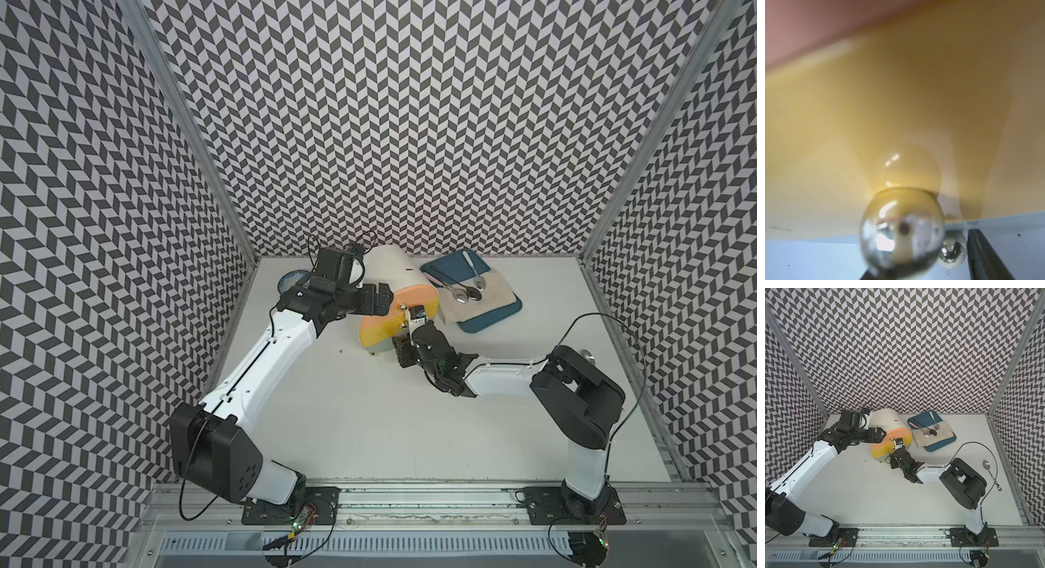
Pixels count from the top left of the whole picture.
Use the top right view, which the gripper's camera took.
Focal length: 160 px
[INFO] gripper tip distance to the blurred silver knob at x=901, y=232: 4.6 centimetres
